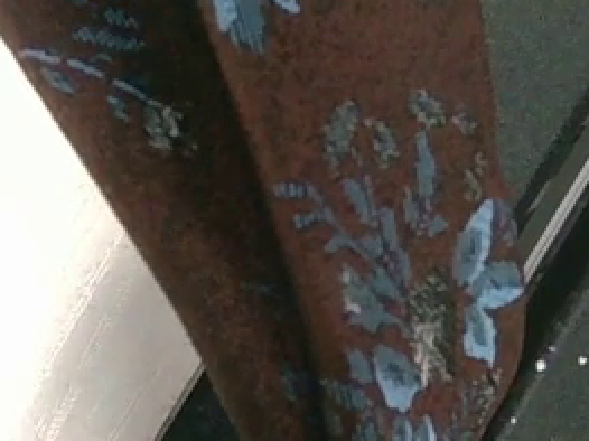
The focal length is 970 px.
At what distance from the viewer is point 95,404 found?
126 mm

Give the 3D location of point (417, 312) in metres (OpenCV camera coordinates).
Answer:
(0.011, 0.008, 0.087)

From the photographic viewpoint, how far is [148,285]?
12.7 cm

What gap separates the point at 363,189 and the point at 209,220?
0.014 m

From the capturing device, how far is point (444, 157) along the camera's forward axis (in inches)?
3.61

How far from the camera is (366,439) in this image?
0.276ft

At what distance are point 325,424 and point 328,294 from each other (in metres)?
0.012

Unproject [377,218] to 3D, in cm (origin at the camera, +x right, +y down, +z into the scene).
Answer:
(0.8, 0.0, 8.6)

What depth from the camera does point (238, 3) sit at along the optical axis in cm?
8.3

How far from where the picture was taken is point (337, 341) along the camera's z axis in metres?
0.084

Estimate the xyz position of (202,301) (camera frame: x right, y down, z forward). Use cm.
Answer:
(-0.8, 0.7, 8.8)

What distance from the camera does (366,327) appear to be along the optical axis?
8.5 cm

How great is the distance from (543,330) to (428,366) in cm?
6.0

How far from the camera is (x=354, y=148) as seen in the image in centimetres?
8.6

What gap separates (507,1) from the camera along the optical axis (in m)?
0.135

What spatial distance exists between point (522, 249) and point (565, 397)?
0.076 feet
